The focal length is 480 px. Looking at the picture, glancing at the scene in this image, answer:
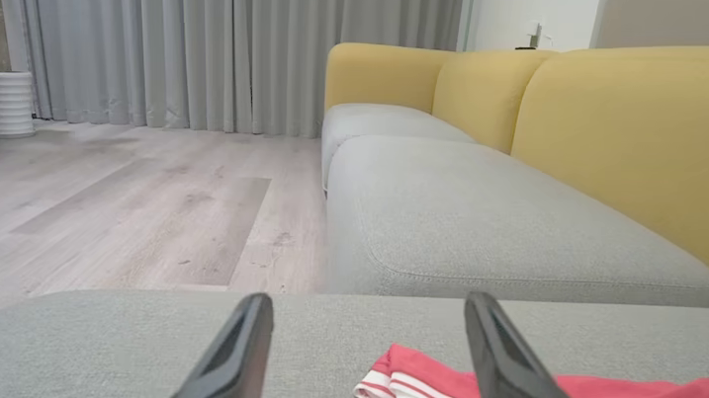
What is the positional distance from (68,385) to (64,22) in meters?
3.815

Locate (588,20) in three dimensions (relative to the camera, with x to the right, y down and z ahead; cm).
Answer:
(85.9, -65.3, 183.9)

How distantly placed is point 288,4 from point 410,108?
1.314m

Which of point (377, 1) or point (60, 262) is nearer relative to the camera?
point (60, 262)

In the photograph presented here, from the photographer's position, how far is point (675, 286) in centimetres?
63.6

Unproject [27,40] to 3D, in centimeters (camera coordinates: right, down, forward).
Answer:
(-220.7, -106.2, 342.7)

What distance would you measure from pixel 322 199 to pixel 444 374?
1.852 meters

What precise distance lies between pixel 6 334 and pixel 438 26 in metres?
3.625

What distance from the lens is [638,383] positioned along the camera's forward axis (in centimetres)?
29.8

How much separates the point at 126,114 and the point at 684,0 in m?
3.386

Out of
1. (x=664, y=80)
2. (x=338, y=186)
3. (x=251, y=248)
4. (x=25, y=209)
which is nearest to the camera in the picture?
(x=664, y=80)

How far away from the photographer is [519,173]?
1.164 meters

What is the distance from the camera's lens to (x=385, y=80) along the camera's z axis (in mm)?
2819

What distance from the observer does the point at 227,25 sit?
11.537 ft

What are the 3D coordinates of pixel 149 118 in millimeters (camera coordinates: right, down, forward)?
(-1473, -575, 3620)

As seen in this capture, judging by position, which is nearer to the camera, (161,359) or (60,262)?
(161,359)

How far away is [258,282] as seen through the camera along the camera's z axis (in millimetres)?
1283

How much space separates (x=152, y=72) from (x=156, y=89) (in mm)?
112

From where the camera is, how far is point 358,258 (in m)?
0.700

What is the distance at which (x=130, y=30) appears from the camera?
346.7 centimetres

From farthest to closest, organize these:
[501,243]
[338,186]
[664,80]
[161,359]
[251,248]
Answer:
[251,248] > [338,186] > [664,80] > [501,243] > [161,359]

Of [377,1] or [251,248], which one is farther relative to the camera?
[377,1]

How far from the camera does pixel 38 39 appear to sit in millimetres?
3431
